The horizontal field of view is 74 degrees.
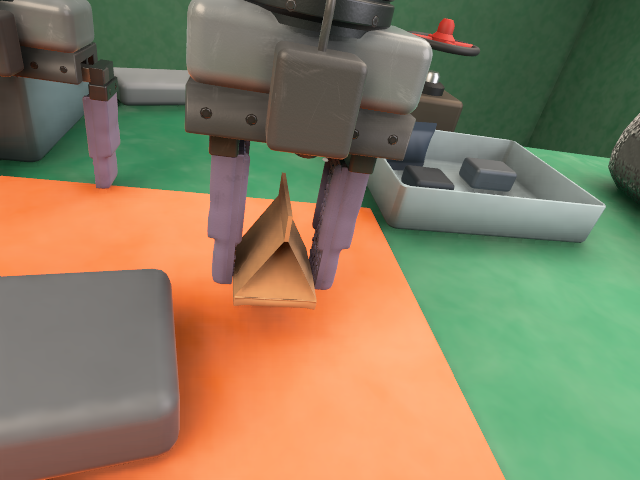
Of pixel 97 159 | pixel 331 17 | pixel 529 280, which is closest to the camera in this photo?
pixel 331 17

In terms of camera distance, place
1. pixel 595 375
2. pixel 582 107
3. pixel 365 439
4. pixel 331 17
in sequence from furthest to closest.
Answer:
pixel 582 107 > pixel 595 375 > pixel 365 439 > pixel 331 17

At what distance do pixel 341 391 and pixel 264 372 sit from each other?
0.137 feet

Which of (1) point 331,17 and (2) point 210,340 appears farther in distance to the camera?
(2) point 210,340

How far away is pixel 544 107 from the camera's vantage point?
2.72 meters

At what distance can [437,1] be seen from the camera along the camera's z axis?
227.9cm

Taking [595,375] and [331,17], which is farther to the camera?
[595,375]

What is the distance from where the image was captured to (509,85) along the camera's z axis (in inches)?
102.55

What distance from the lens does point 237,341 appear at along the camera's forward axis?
0.24 m

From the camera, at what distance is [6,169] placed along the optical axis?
35.7cm

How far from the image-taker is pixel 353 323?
0.877 ft

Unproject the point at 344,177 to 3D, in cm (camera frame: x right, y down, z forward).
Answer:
(1.2, -3.0, 20.2)

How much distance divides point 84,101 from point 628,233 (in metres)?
0.56

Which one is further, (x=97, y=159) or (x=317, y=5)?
(x=97, y=159)

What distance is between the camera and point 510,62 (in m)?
2.52

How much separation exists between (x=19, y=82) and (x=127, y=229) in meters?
0.16

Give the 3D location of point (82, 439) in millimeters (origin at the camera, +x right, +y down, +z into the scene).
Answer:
(-85, 71, 151)

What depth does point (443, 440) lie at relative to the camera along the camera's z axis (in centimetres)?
20.9

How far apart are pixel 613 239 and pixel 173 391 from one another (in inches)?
19.08

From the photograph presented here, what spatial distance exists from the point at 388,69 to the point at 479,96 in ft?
9.04

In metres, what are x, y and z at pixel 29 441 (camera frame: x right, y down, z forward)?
(-0.099, 0.069, 0.144)

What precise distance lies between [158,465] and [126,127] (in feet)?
1.33

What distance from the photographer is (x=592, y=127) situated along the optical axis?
2.35 m
